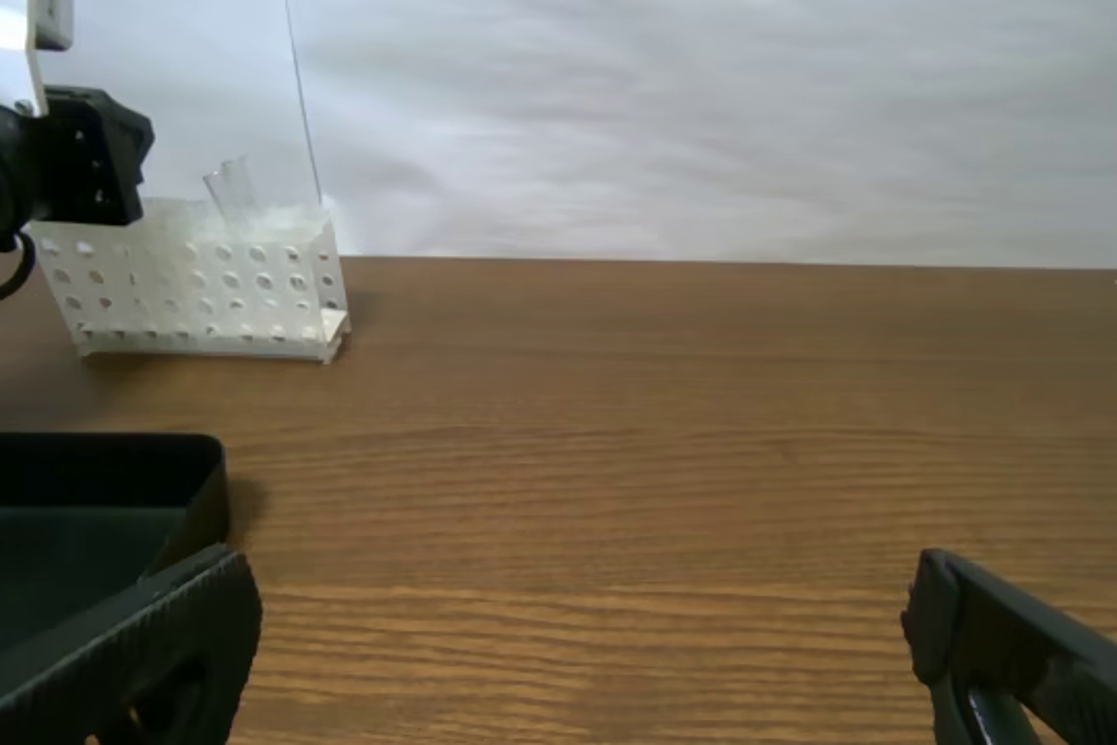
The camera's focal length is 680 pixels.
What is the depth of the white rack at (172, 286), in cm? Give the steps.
True span ≈ 10.1 cm
Opposite edges: (187, 353), (191, 204)
Span in the image = sqrt((191 - 187)^2 + (353 - 204)^2) = 149 px
Depth = focal length * true span / span in the image = 680 * 10.1 / 149 = 46.1 cm
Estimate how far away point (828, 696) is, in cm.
27.2
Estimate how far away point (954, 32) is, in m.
0.542
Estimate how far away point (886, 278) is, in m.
0.627
